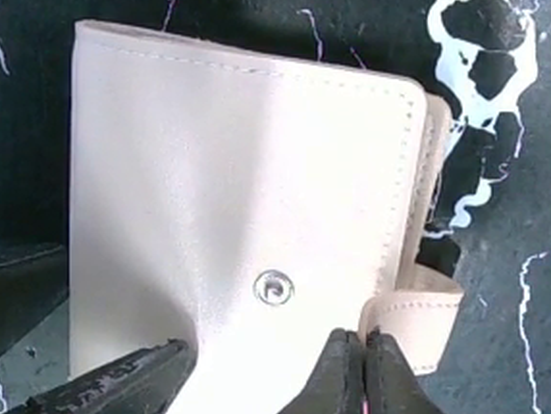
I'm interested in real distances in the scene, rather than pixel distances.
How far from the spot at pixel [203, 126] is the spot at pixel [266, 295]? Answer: Looks like 1.6 inches.
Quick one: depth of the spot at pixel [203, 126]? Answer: I'd say 6.3 inches.
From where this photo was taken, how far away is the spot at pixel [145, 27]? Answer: 6.7 inches or so.
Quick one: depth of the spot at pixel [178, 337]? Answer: Estimated at 7.0 inches.
